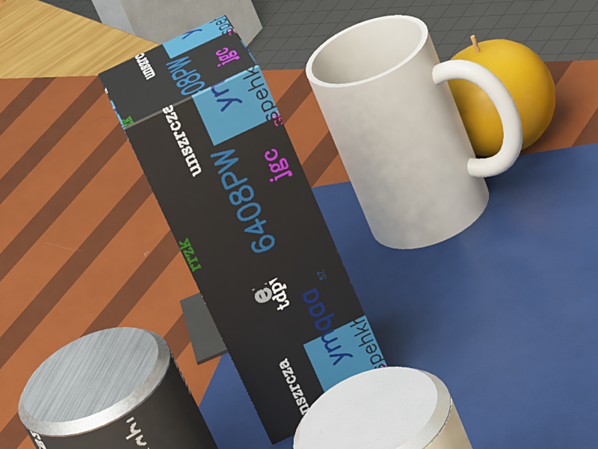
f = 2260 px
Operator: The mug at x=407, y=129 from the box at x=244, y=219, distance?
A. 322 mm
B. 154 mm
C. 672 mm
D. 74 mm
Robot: B
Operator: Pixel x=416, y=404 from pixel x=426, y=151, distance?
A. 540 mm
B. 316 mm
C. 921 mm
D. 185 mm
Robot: B
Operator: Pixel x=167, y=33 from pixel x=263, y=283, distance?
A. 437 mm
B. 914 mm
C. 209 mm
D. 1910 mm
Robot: D
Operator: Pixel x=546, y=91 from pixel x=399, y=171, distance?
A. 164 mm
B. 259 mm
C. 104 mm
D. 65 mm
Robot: C
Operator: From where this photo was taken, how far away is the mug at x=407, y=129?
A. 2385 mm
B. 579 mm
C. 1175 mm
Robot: C
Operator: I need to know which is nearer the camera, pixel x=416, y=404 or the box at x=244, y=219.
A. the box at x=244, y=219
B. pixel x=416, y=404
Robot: B
